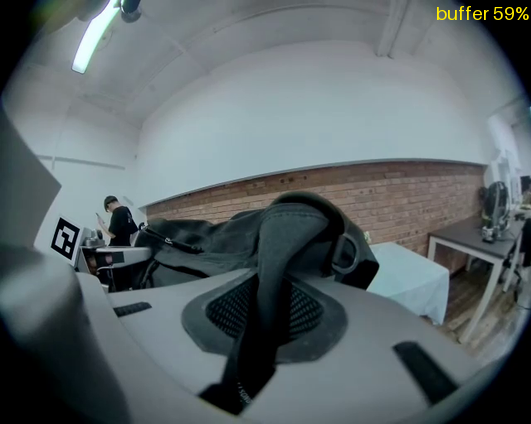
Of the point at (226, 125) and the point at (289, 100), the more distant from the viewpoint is the point at (226, 125).
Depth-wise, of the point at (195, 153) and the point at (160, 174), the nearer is the point at (195, 153).
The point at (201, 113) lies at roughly 105.8 cm from the camera.
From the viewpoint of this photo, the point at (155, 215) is 157.6 cm away.
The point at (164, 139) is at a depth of 123.7 cm.
